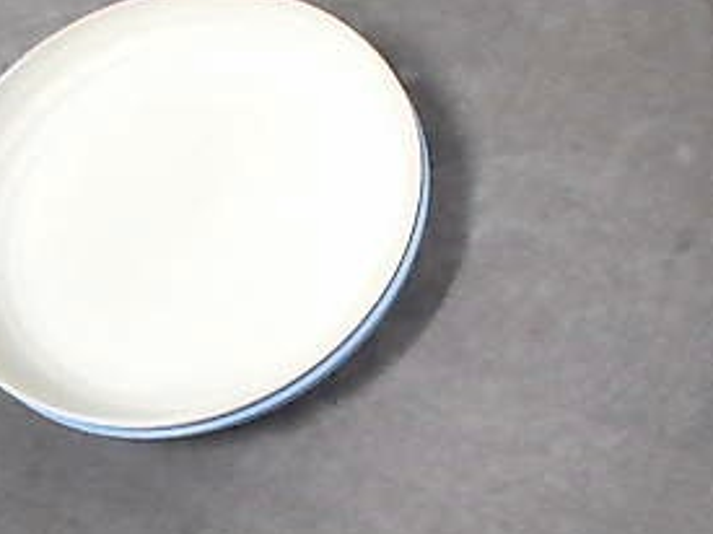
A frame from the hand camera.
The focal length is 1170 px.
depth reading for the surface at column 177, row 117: 0.523 m.
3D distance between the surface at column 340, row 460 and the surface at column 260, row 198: 0.122 m.
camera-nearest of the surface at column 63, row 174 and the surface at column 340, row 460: The surface at column 340, row 460.
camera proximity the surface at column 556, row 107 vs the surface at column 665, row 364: The surface at column 665, row 364.
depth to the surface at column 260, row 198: 0.491 m.
